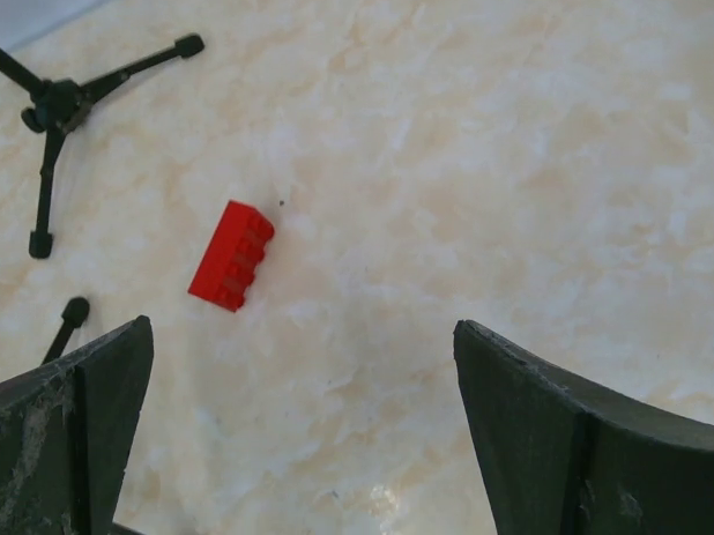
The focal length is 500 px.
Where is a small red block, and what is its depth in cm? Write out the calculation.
Pixel: (245, 231)
Endpoints: (213, 301), (255, 209)
Span in the image = sqrt((255 - 213)^2 + (301 - 209)^2) = 101 px
Real span: about 6.2 cm
Distance from the camera = focal length * real span / span in the image = 500 * 6.2 / 101 = 30.7 cm
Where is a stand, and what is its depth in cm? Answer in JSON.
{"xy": [61, 98], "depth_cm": 38.7}
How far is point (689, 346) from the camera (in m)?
0.24
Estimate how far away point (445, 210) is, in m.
0.30
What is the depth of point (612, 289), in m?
0.26
